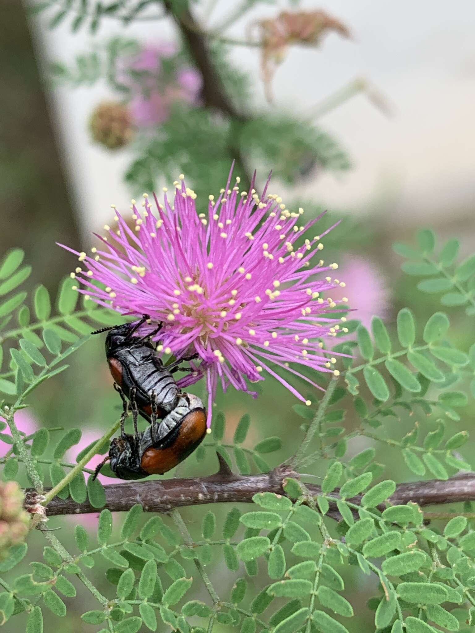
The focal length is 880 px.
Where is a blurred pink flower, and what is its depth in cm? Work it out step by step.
Position in the image: (160, 85)
Edges: (146, 126), (171, 43)
Span in pixels = sqrt((171 - 146)^2 + (126 - 43)^2) = 87 px
Actual span: about 1.3 cm
Distance from the camera = focal length * actual span / span in pixels = 880 * 1.3 / 87 = 13.1 cm
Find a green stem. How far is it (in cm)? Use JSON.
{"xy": [314, 424], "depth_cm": 7.1}
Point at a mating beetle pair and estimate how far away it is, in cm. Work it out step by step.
Position in the image: (151, 405)
Edges: (132, 323), (163, 473)
Span in pixels = sqrt((163 - 132)^2 + (473 - 323)^2) = 153 px
Actual span: about 1.2 cm
Distance from the camera = focal length * actual span / span in pixels = 880 * 1.2 / 153 = 6.9 cm
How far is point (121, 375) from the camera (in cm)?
6.8
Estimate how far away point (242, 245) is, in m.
0.071
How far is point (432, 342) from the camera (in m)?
0.077
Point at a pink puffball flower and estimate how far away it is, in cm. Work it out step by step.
Position in the image: (220, 284)
Edges: (99, 236), (336, 332)
Span in pixels = sqrt((336 - 99)^2 + (332 - 236)^2) = 256 px
Actual span: about 2.1 cm
Distance from the camera = focal length * actual span / span in pixels = 880 * 2.1 / 256 = 7.2 cm
